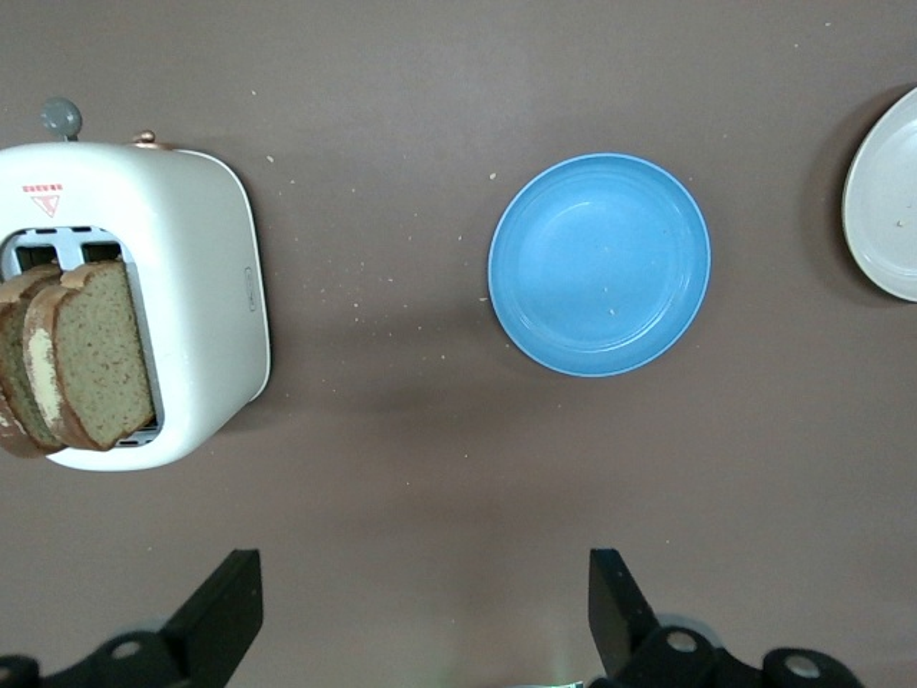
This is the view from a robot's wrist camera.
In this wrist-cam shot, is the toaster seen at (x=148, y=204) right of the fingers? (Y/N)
N
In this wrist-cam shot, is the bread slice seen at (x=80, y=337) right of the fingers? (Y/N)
N
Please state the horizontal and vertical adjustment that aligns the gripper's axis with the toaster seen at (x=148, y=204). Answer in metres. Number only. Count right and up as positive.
-0.187, 0.137
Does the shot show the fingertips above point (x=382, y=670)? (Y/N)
Y
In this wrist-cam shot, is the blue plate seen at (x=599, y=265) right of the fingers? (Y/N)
Y
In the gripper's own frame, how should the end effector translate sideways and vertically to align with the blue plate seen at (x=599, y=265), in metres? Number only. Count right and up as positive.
0.135, 0.109
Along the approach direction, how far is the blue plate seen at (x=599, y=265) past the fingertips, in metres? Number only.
0.358
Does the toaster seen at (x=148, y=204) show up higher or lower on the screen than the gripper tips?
higher
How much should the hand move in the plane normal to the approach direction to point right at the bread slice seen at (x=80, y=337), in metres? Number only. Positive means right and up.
-0.209, 0.056
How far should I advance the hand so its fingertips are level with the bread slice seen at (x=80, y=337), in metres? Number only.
0.157
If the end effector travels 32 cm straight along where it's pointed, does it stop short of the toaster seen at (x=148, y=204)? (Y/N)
N
